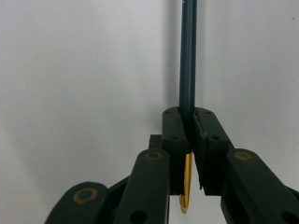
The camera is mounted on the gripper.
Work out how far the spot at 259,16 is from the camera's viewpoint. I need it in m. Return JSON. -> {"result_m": 0.10}
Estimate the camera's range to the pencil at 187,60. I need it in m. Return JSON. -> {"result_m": 0.09}
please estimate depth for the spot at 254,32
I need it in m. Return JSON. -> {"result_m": 0.10}
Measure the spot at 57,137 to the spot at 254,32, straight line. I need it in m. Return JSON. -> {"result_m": 0.12}
